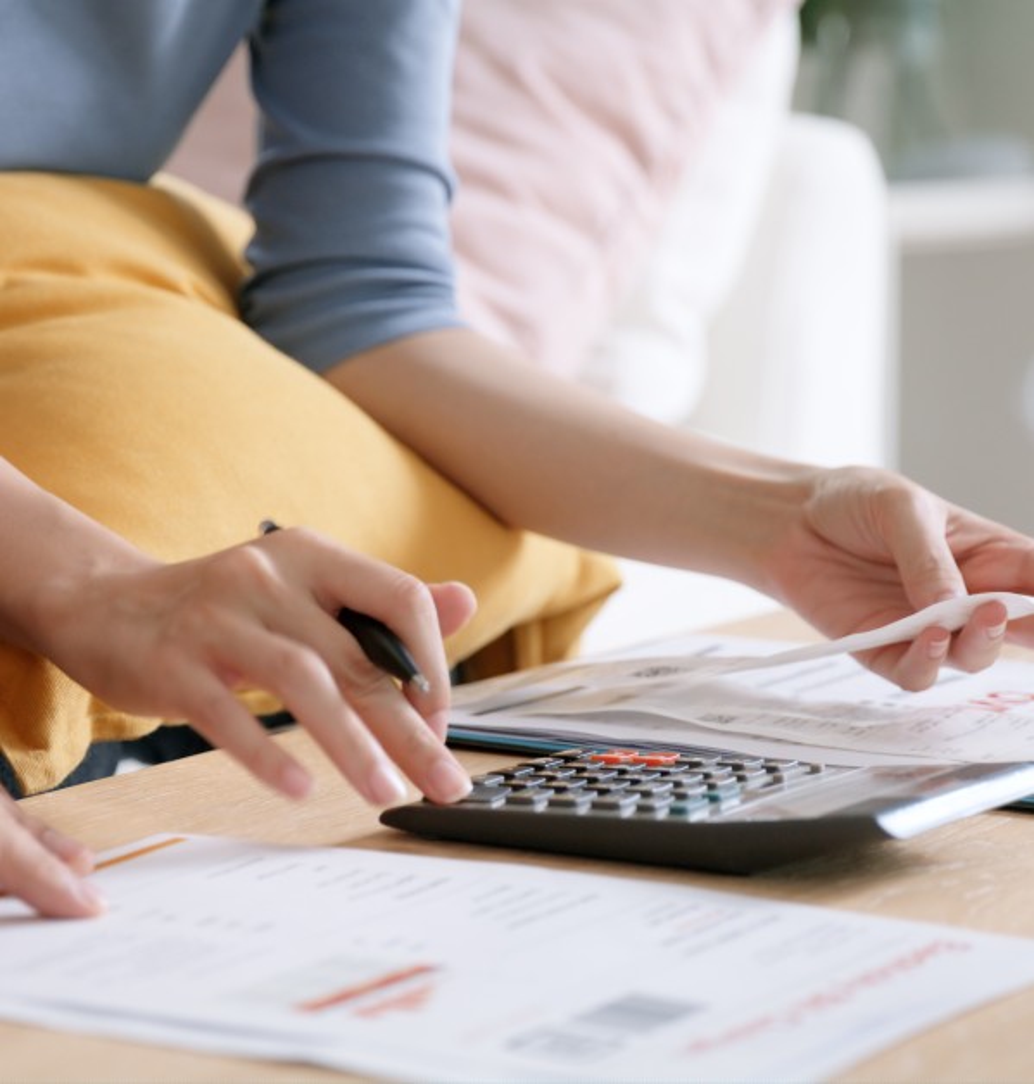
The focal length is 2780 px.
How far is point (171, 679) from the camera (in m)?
1.067
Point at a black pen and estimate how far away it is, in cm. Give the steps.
Pixel: (375, 639)
Edges: (261, 523), (427, 691)
Size in the image = sqrt((427 - 261)**2 + (691 - 523)**2) = 236 px
Real size ~ 9.0 cm
Distance = focal length * real size / size in the image = 2780 * 9.0 / 236 = 106.0 cm
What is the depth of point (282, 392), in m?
1.477
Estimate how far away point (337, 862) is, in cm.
104.5
